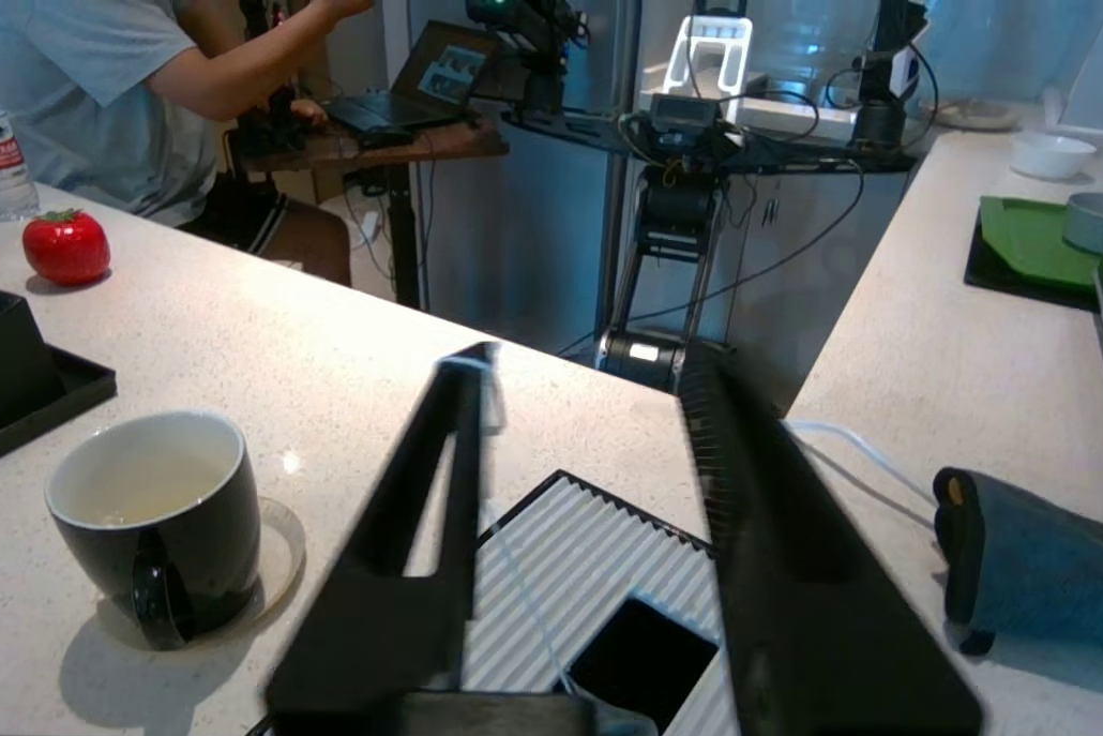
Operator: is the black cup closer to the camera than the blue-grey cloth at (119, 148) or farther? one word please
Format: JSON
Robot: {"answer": "closer"}
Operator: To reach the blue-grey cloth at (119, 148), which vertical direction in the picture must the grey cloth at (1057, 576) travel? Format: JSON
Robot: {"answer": "up"}
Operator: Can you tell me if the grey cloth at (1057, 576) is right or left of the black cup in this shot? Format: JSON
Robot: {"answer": "right"}
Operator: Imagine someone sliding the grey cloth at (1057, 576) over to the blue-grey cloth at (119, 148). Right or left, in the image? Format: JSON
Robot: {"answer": "left"}
